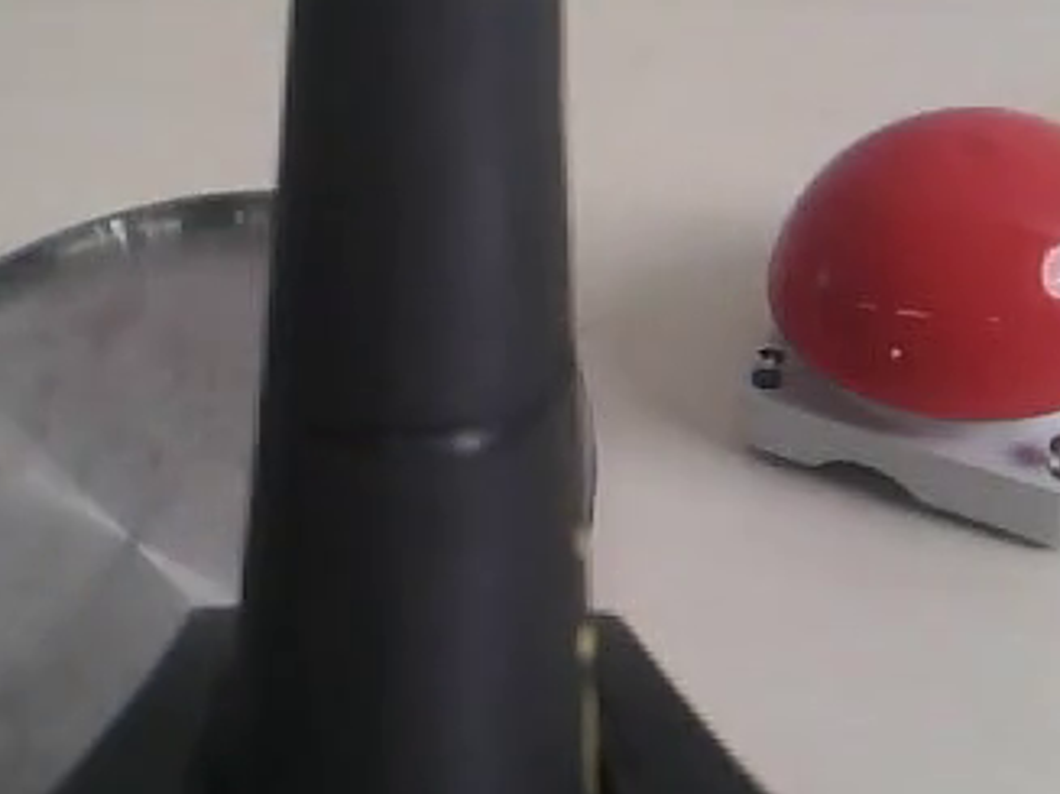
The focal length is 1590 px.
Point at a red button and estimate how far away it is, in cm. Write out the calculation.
Position in the image: (974, 267)
Edge pixels: (975, 108), (975, 419)
Size in the image = 419 − 108 = 311 px
True size ≈ 7.3 cm
Distance from the camera = focal length × true size / size in the image = 1590 × 7.3 / 311 = 37.3 cm
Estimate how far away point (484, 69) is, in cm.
8.8
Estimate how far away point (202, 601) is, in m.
0.423
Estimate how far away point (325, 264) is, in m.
0.086
